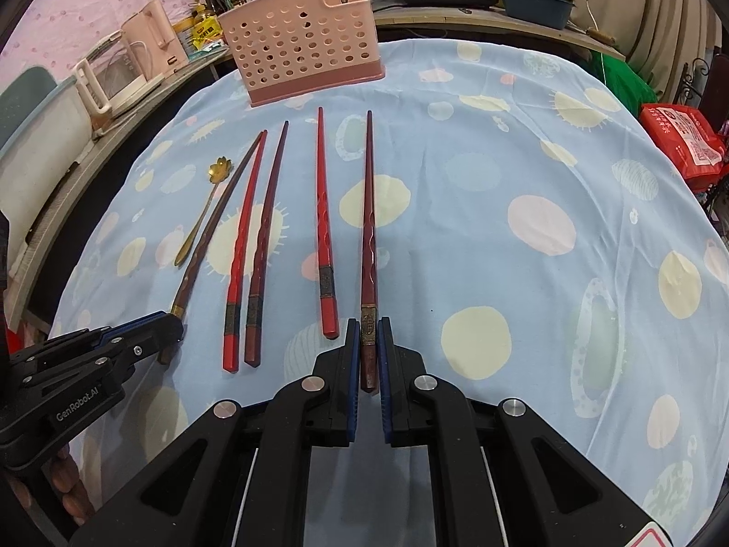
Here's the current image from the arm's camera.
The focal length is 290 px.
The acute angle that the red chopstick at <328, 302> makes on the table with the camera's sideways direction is 85°.
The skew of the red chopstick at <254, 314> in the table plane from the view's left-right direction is 87°.
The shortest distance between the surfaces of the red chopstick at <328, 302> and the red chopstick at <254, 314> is 0.021 meters.
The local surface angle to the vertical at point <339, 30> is 1°.
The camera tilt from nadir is 32°.
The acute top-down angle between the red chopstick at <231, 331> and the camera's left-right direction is 89°.
